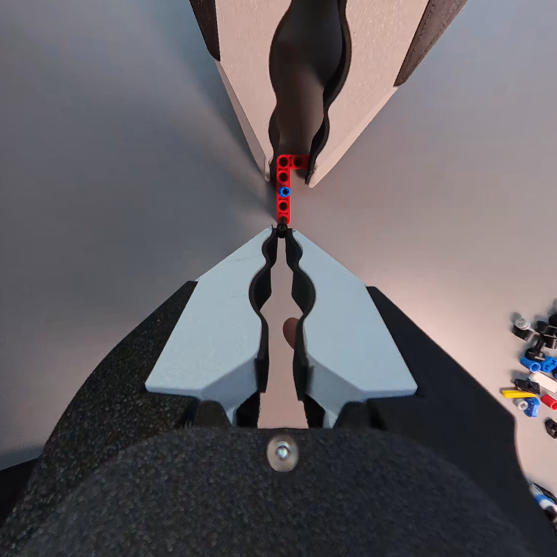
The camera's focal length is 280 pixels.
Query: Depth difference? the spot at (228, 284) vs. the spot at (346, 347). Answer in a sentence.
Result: Seen from the camera, the spot at (228, 284) lies further off than the spot at (346, 347) by about 2.1 centimeters.
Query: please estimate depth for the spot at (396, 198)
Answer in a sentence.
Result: The distance between the lens and the spot at (396, 198) is 16.4 centimeters.
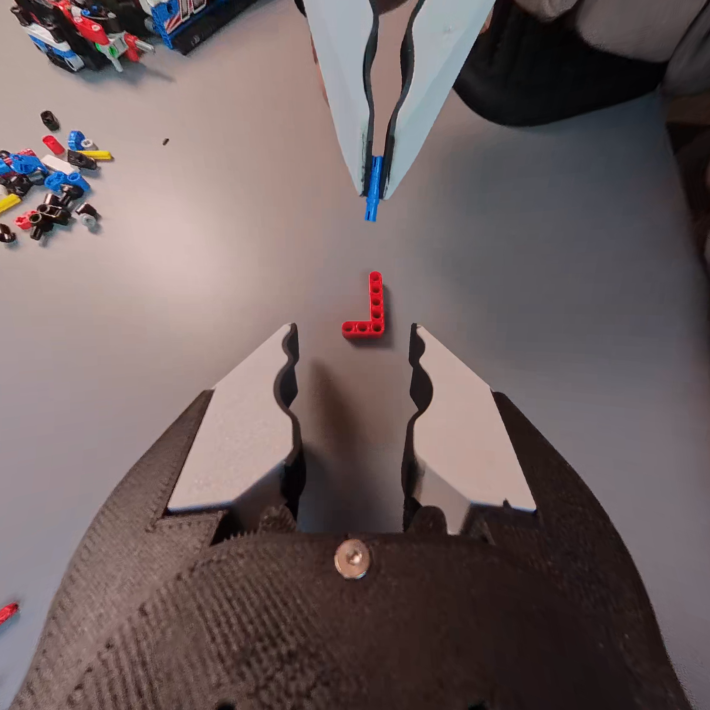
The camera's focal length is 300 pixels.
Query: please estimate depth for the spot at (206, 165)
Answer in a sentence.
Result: The distance between the lens and the spot at (206, 165) is 20.6 centimeters.
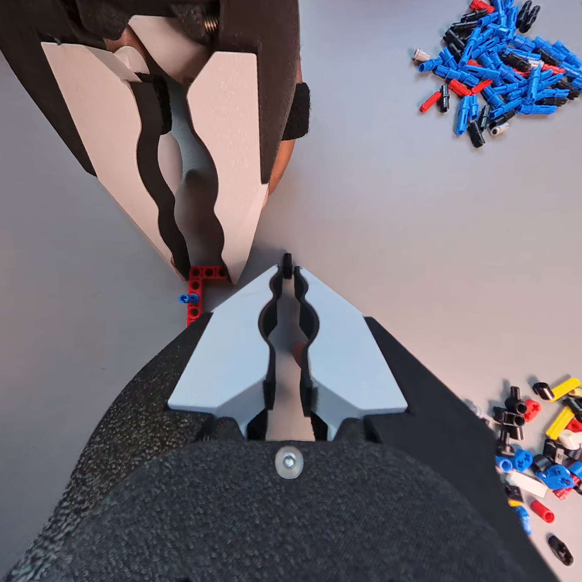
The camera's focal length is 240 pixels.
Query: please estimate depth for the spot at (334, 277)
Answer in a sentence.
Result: The distance between the lens and the spot at (334, 277) is 15.6 centimeters.
